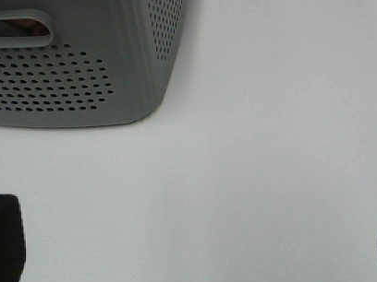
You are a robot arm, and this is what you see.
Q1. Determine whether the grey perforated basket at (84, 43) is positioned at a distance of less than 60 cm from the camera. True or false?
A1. True

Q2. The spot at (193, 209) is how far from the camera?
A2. The spot at (193, 209) lies at roughly 40.6 cm from the camera.

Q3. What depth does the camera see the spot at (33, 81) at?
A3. Relative to the camera, the spot at (33, 81) sits at a depth of 40.9 cm.

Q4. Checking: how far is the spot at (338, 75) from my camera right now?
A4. In this image, the depth of the spot at (338, 75) is roughly 48.0 cm.

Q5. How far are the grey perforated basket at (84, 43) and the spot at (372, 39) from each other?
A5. Going straight from the grey perforated basket at (84, 43) to the spot at (372, 39) covers 32.8 cm.

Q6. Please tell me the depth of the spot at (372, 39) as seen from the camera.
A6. The spot at (372, 39) is at a depth of 50.8 cm.

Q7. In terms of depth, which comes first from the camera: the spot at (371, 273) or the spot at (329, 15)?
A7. In this photo, of the spot at (371, 273) and the spot at (329, 15), the one closer to the camera is the spot at (371, 273).

